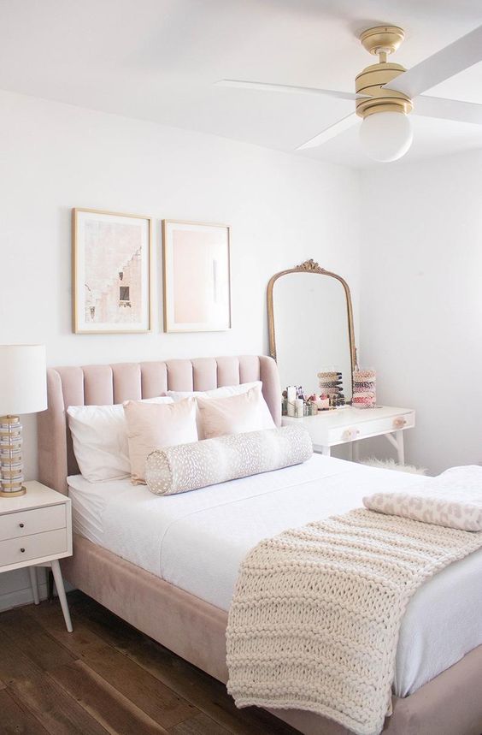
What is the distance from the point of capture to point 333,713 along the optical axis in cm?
176

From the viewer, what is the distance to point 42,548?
283 cm

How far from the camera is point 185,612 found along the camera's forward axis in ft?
7.64

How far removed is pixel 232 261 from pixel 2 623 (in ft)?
7.87

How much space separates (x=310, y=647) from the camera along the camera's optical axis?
6.09ft

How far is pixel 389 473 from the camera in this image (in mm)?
3182

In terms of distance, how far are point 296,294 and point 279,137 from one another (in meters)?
1.05

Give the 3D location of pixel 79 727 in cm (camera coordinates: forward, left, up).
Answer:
(221, 55, -122)

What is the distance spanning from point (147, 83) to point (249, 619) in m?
2.36

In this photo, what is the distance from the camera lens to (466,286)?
4363 millimetres

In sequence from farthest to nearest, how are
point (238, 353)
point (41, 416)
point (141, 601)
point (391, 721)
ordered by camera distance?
point (238, 353) → point (41, 416) → point (141, 601) → point (391, 721)

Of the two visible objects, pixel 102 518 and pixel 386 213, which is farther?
pixel 386 213

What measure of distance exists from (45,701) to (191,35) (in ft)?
8.35

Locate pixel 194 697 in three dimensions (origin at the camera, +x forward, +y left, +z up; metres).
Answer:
(2.37, 0.17, -1.20)

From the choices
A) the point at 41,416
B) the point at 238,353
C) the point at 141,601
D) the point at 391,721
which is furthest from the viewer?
the point at 238,353

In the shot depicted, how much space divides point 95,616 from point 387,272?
3107 mm

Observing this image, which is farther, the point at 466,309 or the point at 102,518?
the point at 466,309

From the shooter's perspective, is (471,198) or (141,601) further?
(471,198)

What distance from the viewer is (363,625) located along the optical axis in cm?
175

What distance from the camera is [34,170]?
3201mm

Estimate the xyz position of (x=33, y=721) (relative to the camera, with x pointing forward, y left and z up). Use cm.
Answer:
(225, 71, -122)

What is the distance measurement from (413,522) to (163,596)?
0.96 m

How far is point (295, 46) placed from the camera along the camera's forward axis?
8.55ft
